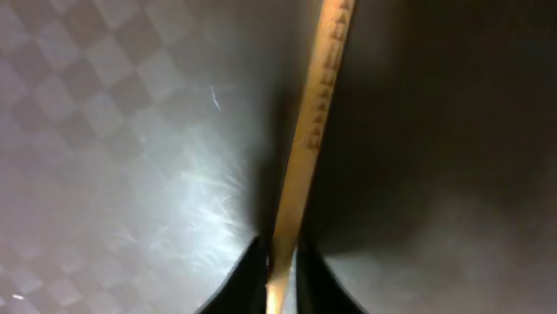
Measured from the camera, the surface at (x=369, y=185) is 90 millimeters away.
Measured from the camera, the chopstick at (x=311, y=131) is 85 millimeters away.
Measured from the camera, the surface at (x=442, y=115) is 82 millimeters away.
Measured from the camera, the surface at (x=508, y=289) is 94 millimeters away.
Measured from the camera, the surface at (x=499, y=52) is 76 millimeters away.
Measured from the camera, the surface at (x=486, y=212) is 88 millimeters away.
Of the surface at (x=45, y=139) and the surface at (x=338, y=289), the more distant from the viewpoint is the surface at (x=45, y=139).
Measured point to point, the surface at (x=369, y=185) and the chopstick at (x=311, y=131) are 26 millimeters apart.
